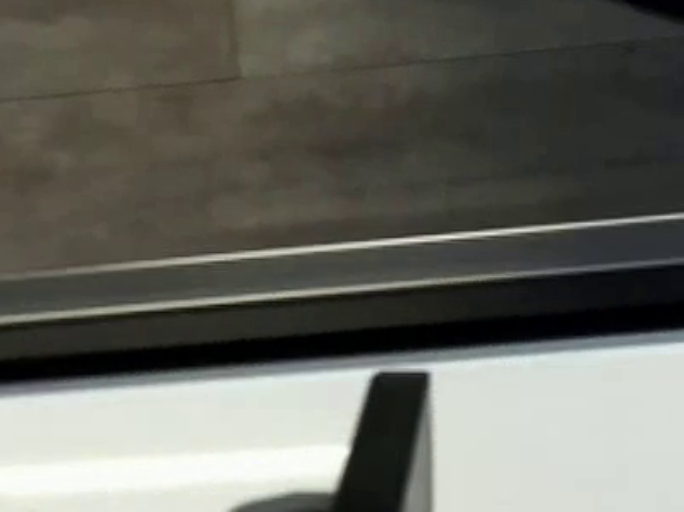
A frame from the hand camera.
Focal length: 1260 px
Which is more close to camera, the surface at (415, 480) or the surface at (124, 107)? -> surface at (415, 480)
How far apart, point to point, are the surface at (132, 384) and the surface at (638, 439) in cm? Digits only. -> 17.9
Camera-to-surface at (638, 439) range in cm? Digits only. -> 41.2
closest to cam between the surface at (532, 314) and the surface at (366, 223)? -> surface at (532, 314)
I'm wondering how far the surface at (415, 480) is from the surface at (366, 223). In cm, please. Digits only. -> 124.2
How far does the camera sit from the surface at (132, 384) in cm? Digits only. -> 45.9
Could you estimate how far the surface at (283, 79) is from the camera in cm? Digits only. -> 139.1
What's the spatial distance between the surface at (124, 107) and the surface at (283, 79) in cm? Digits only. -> 17.9
